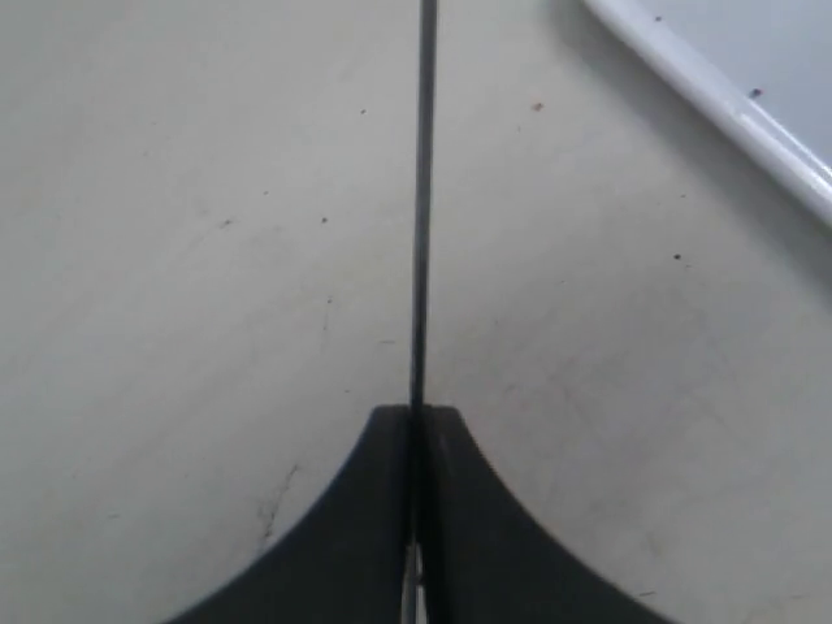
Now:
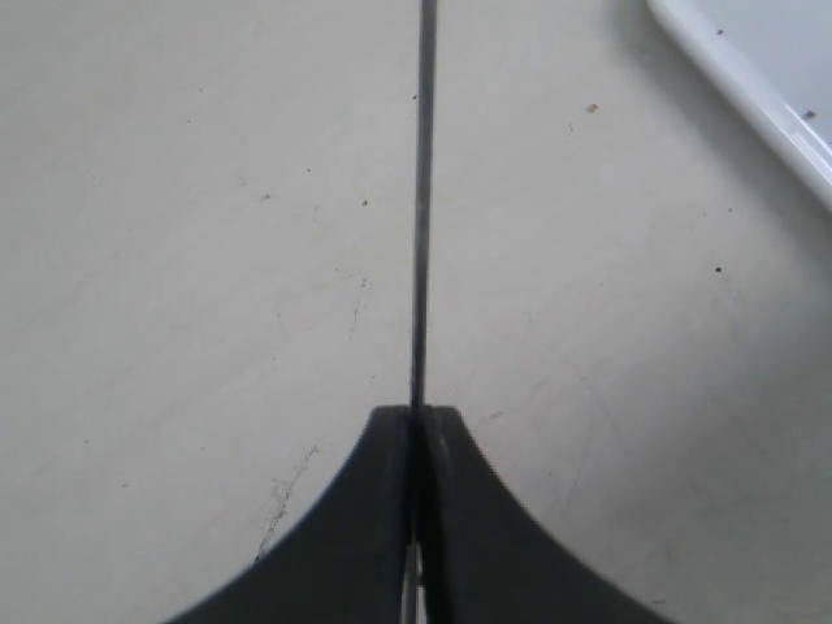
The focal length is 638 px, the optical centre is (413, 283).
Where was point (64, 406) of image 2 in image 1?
[44, 449]
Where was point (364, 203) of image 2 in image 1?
[324, 220]
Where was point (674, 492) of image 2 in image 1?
[650, 482]
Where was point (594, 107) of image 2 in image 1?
[540, 105]
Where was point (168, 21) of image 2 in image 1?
[117, 56]
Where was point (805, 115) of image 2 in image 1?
[751, 94]
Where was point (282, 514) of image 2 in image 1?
[269, 533]
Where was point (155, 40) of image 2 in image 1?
[105, 77]
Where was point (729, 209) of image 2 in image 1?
[683, 196]
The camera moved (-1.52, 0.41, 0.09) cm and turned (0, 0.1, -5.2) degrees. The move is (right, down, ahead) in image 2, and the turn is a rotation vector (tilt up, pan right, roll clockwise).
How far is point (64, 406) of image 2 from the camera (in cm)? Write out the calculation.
Same point in image 1: (44, 449)
Lens distortion: small
With the camera's turn undone = (44, 449) rotated by (0, -0.1, 5.2) degrees = (29, 415)
Disparity in x = 29 - 64 = -35 px
Pixels from centre = 29 - 413 = -384 px
Depth = (focal length · move right - pixels from centre · move ahead) / disparity = (638 · (-1.52) - (-384) · 0.09) / (-35) = (-969.76 - (-34.56)) / (-35) = -935.2 / (-35) = 26.7 cm
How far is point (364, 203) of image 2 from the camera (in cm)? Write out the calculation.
Same point in image 1: (324, 220)
Lens distortion: small
With the camera's turn undone = (324, 220) rotated by (0, -0.1, 5.2) degrees = (329, 212)
Disparity in x = 329 - 364 = -35 px
Pixels from centre = 329 - 413 = -84 px
Depth = (focal length · move right - pixels from centre · move ahead) / disparity = (638 · (-1.52) - (-84) · 0.09) / (-35) = (-969.76 - (-7.56)) / (-35) = -962.2 / (-35) = 27.5 cm
